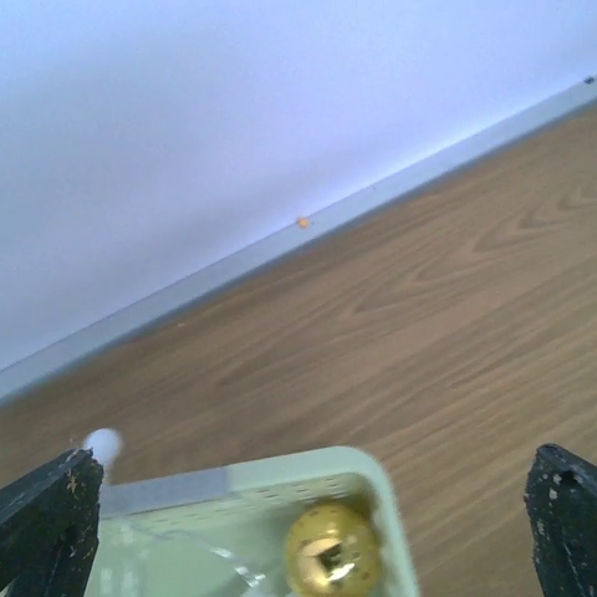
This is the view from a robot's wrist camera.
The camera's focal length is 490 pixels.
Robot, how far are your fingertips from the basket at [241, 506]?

158 mm

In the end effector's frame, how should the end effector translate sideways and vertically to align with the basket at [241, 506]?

33 mm left / 118 mm down

